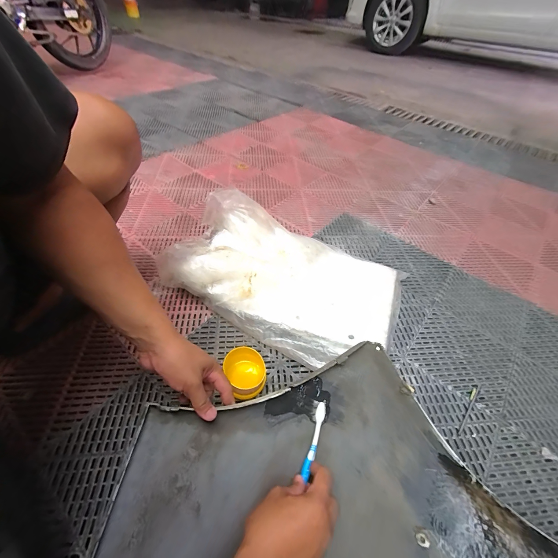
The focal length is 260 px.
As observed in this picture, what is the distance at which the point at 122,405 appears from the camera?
503 mm

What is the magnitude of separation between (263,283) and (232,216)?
0.225 meters

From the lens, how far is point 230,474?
0.376 meters

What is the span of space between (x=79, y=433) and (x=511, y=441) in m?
0.800

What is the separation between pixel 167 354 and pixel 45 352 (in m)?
0.409

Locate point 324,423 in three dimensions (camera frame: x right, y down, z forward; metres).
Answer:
(0.075, 0.240, 0.440)

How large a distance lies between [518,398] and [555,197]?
108.5cm

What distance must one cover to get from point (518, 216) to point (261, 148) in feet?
3.798

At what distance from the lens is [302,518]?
298 millimetres

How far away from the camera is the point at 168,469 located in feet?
1.152

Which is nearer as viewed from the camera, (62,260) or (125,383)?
(62,260)

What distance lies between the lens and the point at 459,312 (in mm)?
706

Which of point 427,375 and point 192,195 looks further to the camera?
point 192,195

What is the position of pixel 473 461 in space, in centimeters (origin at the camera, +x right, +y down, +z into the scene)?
(35.4, 33.3, 48.2)

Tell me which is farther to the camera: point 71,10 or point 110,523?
point 71,10

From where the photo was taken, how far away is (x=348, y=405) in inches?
18.15

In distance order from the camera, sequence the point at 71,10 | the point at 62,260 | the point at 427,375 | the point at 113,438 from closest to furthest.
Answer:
the point at 62,260
the point at 113,438
the point at 427,375
the point at 71,10

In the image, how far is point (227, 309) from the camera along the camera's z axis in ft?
2.019

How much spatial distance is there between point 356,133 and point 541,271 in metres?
1.088

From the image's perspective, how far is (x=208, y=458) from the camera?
0.374 metres

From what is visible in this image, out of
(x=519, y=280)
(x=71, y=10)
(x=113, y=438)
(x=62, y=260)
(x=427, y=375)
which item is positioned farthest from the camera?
(x=71, y=10)

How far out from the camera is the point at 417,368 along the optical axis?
23.27 inches

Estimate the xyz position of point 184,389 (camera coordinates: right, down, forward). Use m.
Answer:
(-0.127, 0.148, 0.353)
